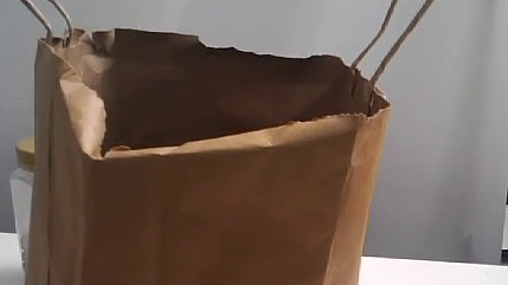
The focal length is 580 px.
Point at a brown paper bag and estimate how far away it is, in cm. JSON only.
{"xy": [191, 265], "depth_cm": 24.9}
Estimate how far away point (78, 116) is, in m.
0.24
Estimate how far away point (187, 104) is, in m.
0.44
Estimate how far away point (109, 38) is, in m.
0.42
